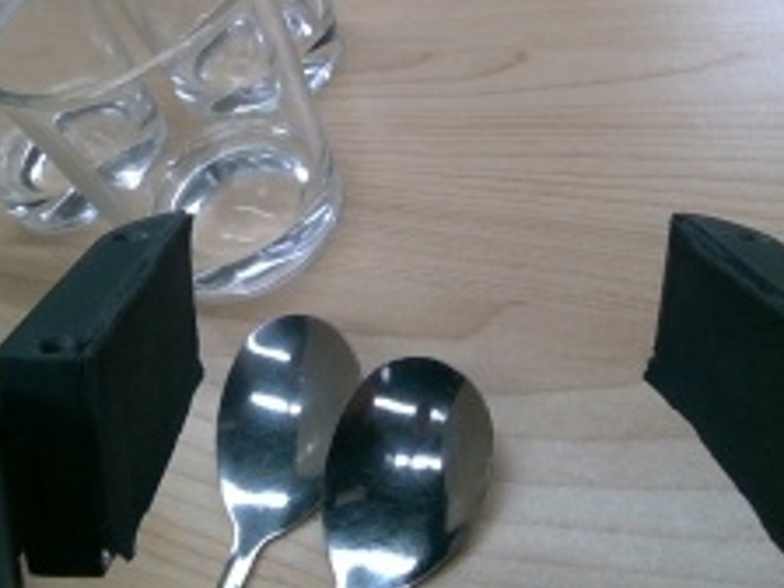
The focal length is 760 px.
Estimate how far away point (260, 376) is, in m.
0.178
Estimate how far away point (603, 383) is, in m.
0.175
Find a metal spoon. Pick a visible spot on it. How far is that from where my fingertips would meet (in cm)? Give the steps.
Where the fingertips would meet: at (424, 275), depth ≈ 11.2 cm
Metal spoon: at (411, 442), depth ≈ 15.7 cm
Forward = object depth − fingertip depth = 15.7 − 11.2 = 4.5 cm
Right of the fingertips ≈ 0.1 cm
Down from the fingertips ≈ 3.8 cm
Total distance = √(forward² + right² + down²) = √(4.5² + 0.1² + 3.8²) = 5.9 cm
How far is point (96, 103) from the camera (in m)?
0.158
